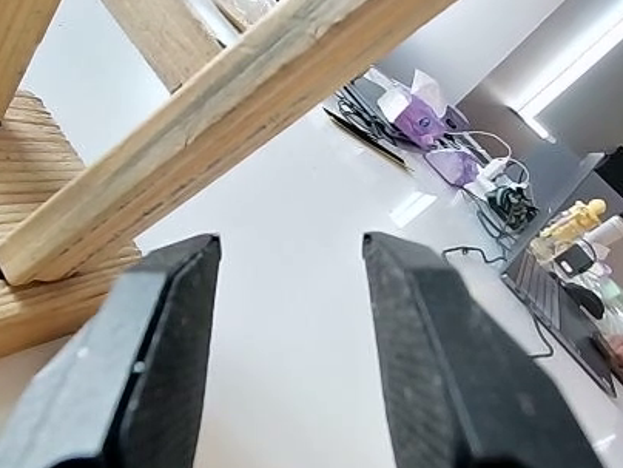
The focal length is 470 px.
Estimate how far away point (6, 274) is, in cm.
16.9
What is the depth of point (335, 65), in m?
0.127
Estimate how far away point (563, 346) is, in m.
0.706
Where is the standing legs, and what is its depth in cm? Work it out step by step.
Pixel: (273, 37)
Opposite edges: (257, 24), (320, 101)
Size in the image = √((320 - 257)² + (101 - 24)²) = 99 px
Actual size ≈ 2.6 cm
Depth = focal length · actual size / size in the image = 470 · 2.6 / 99 = 12.3 cm
